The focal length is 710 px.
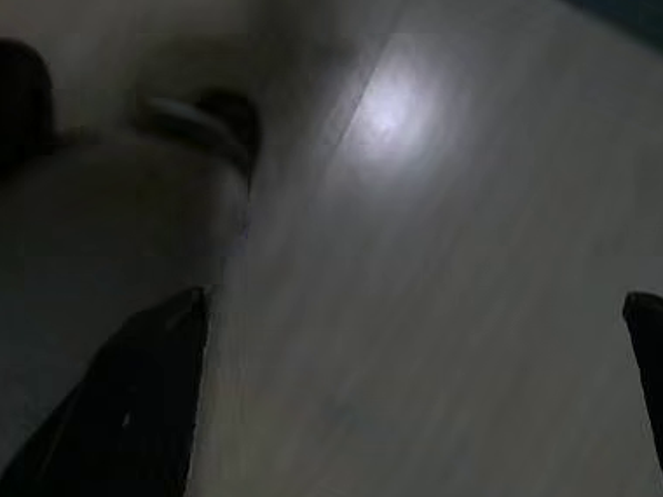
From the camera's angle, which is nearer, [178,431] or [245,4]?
[178,431]

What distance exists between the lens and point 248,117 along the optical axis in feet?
1.873

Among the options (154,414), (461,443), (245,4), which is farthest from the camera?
(461,443)

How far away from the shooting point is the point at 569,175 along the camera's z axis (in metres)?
0.607

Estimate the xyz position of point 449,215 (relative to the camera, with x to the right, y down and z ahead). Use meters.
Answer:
(0.104, -0.029, 0.622)

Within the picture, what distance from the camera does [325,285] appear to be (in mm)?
641

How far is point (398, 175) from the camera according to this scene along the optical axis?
611 mm

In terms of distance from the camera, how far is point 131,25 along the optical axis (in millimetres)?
566

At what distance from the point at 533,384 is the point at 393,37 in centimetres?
34.5

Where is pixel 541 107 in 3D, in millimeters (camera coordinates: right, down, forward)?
(178, -120, 591)

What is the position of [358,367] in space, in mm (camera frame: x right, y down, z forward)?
(25, 110, 666)

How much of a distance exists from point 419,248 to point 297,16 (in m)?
0.225

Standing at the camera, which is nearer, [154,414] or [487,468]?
[154,414]

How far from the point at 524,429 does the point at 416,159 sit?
0.286m

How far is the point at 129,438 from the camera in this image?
3.15 inches

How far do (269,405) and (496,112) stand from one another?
1.114ft

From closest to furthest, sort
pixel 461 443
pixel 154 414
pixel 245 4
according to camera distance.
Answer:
pixel 154 414 → pixel 245 4 → pixel 461 443

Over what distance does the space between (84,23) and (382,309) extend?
1.145 ft

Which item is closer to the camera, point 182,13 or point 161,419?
point 161,419

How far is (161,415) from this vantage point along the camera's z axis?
0.091 m

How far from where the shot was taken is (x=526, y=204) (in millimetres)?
616

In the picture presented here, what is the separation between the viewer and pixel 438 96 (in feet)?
1.937

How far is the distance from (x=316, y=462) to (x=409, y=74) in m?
0.378
